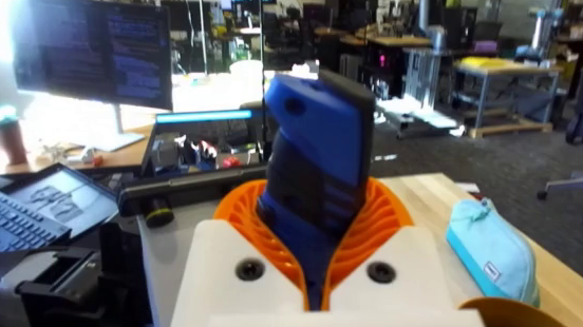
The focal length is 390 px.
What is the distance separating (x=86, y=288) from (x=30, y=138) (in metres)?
1.34

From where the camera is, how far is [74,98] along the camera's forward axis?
1.33 m

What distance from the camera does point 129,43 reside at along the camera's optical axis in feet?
4.11

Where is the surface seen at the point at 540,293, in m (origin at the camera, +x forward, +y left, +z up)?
(0.657, -0.434, -0.228)

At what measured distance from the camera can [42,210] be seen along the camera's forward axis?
82.0 centimetres

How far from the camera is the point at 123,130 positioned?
1.53 metres

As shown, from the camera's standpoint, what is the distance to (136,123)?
161.2 cm

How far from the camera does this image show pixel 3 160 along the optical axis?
1.25 metres

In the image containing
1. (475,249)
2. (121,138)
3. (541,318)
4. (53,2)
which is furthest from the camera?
(121,138)

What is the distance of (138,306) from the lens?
1.102 feet

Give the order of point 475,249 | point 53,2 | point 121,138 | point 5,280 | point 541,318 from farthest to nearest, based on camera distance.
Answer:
point 121,138 > point 53,2 > point 475,249 > point 541,318 > point 5,280

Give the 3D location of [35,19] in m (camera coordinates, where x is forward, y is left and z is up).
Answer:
(1.249, 0.807, 0.455)

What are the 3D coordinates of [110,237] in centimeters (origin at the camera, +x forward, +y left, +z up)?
(31.1, 14.4, -5.9)

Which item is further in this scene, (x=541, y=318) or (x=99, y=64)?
(x=99, y=64)

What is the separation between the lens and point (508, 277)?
2.022 ft

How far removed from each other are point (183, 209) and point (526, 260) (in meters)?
0.56

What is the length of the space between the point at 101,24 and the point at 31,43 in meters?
0.25

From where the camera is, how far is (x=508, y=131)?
394.4cm

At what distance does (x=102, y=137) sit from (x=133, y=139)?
0.375ft

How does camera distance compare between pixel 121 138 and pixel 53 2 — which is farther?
pixel 121 138

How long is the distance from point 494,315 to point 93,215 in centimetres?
75.3

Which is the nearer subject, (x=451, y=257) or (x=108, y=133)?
(x=451, y=257)

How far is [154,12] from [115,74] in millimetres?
247
